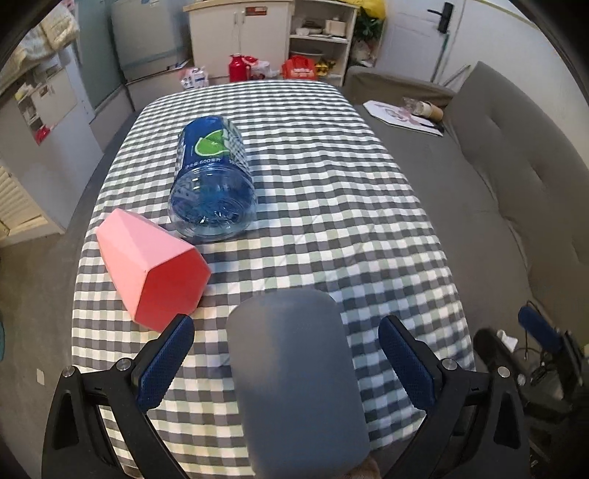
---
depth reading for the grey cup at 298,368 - 10.1 cm.
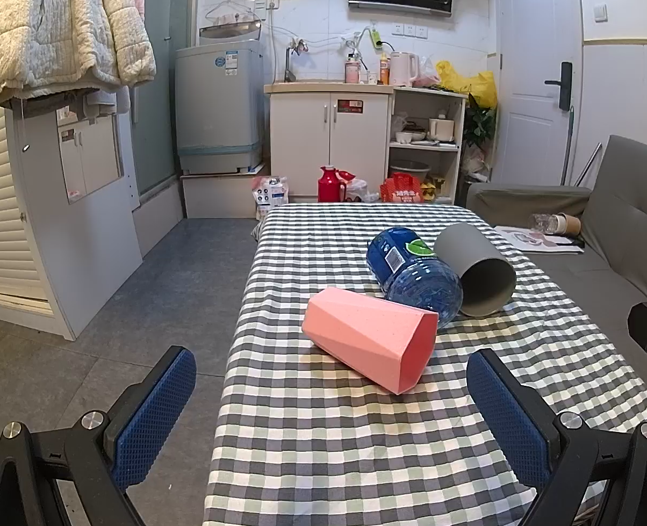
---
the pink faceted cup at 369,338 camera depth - 22.3 cm.
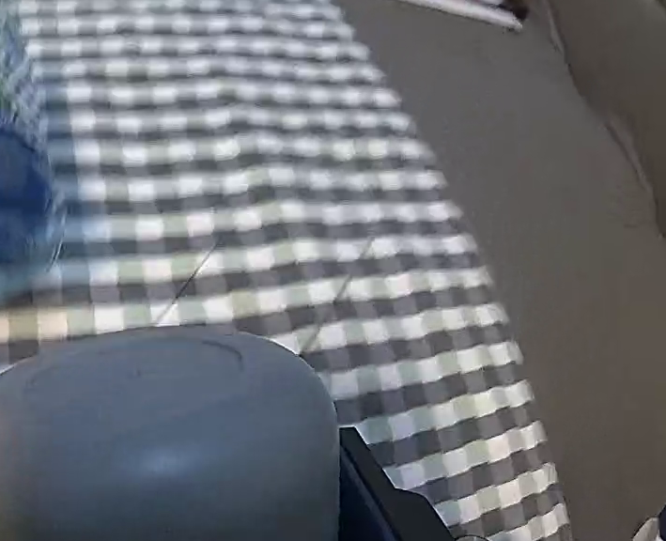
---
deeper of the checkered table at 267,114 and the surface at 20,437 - The checkered table at 267,114.
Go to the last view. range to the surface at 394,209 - 27.2 cm.
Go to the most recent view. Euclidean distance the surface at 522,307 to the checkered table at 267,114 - 40.7 cm.
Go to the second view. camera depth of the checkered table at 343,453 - 19.3 cm.
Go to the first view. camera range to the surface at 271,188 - 22.7 cm.
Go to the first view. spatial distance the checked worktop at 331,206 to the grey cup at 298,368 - 16.1 cm.
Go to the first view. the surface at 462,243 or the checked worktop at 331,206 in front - The checked worktop at 331,206.
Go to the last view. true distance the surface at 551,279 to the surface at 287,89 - 44.8 cm.
